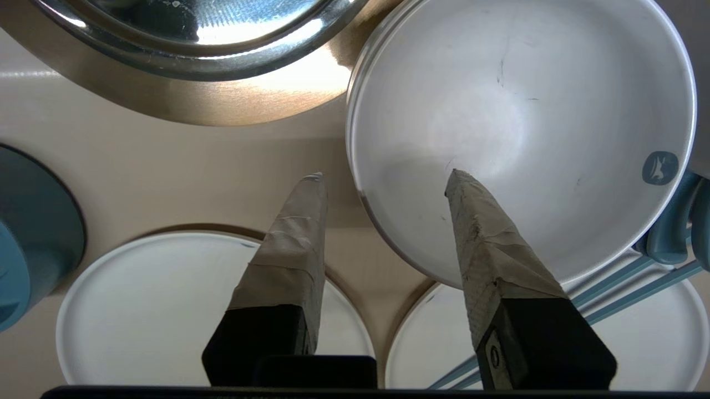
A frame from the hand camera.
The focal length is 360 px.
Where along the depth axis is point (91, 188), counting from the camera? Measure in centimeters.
24 centimeters
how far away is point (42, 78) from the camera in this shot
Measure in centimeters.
22 centimeters
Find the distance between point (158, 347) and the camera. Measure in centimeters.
29 centimeters
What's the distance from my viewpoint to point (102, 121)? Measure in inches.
9 inches
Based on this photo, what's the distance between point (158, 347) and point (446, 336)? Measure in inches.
9 inches
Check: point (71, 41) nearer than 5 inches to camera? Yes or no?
no
